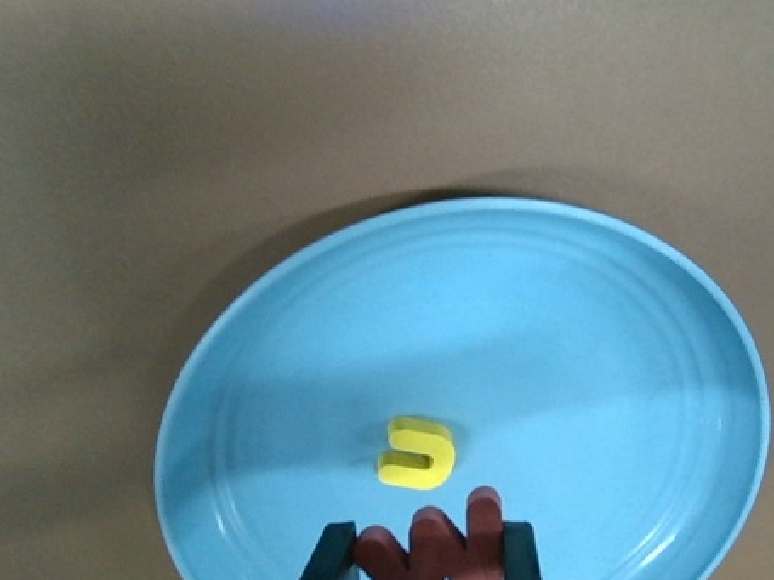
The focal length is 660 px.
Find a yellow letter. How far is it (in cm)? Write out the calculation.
Pixel: (421, 451)
Edge pixels: (411, 489), (424, 420)
Size in the image = √((424 − 411)² + (489 − 420)²) = 70 px
True size ≈ 2.4 cm
Distance from the camera = focal length × true size ÷ size in the image = 660 × 2.4 ÷ 70 = 22.6 cm
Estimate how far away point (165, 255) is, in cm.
18.9
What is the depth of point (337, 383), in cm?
20.9
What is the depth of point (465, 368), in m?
0.214
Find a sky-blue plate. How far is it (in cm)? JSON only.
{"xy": [604, 344], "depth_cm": 21.7}
